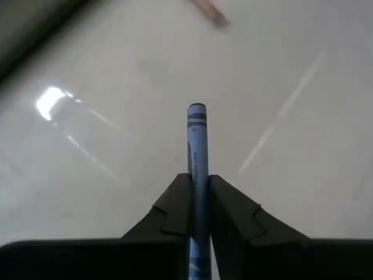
Question: Guess how far the blue-grey crayon at [195, 147] is from the lens. Reply in plain English.
Answer: Its depth is about 10.3 cm.

Question: Tell me the distance between the blue-grey crayon at [195, 147] and the point at [274, 127]. Reply in plain English.
Answer: Around 10.4 cm.

Question: distance from camera to the point at [111, 79]? Reply in plain English.
Answer: Roughly 22.4 cm from the viewpoint.

